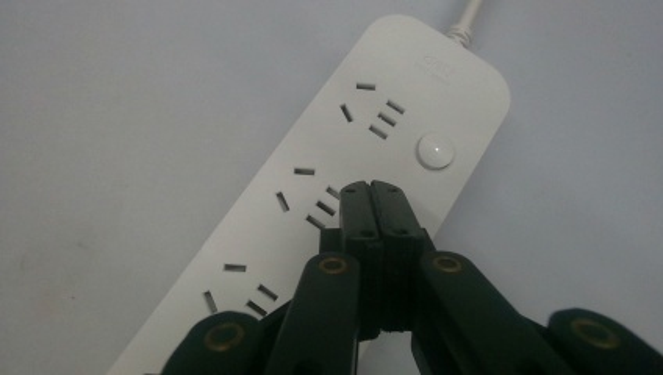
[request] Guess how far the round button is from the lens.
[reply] The picture puts the round button at a depth of 129mm.
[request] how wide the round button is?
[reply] The width of the round button is 14mm.
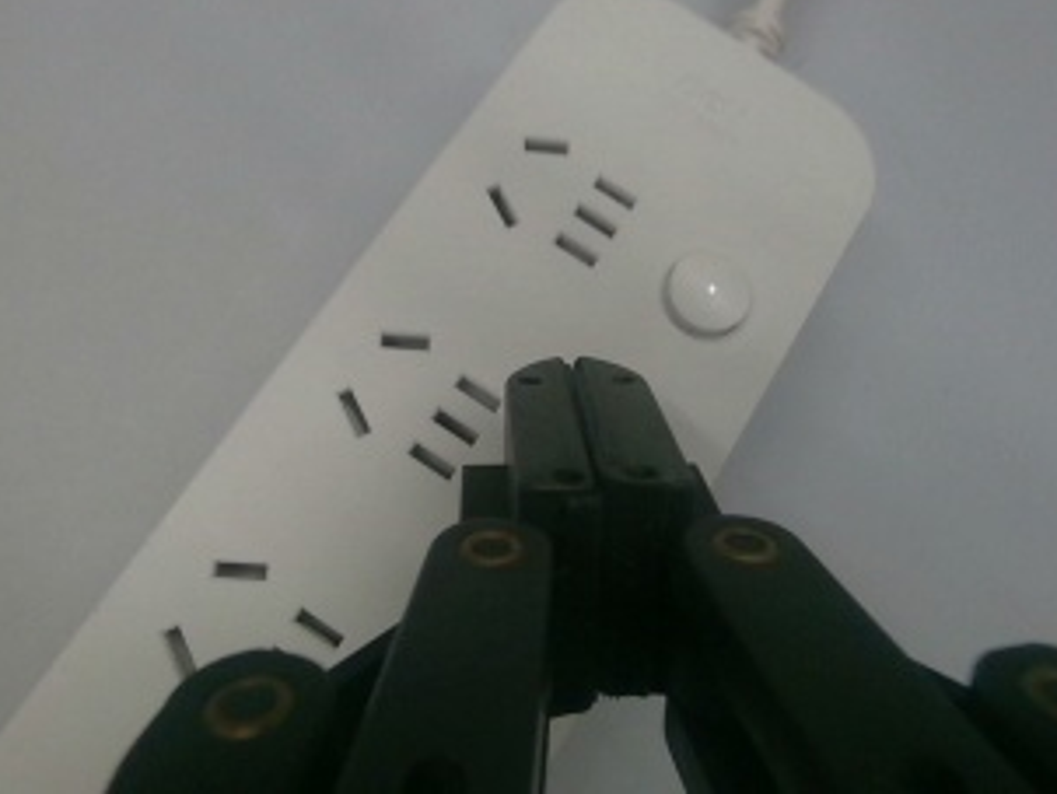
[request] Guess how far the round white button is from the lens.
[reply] The picture puts the round white button at a depth of 125mm.
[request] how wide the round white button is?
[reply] The width of the round white button is 14mm.
